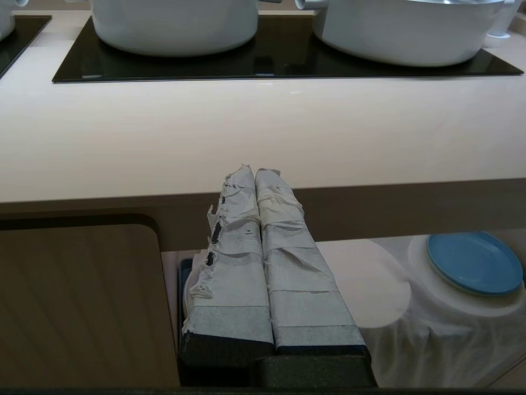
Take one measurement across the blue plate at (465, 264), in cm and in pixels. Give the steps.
True size: about 19.1 cm
Edges: (435, 266), (519, 262)
Apparent size = sqrt((519 - 435)^2 + (266 - 262)^2) = 84 px
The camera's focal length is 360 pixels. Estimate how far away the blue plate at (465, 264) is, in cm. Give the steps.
Depth = focal length * true size / apparent size = 360 * 19.1 / 84 = 81.9 cm
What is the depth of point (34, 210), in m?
0.362
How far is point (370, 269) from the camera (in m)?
0.830
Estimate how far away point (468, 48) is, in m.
0.616
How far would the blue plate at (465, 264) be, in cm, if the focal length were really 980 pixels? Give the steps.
Depth = focal length * true size / apparent size = 980 * 19.1 / 84 = 222.8 cm
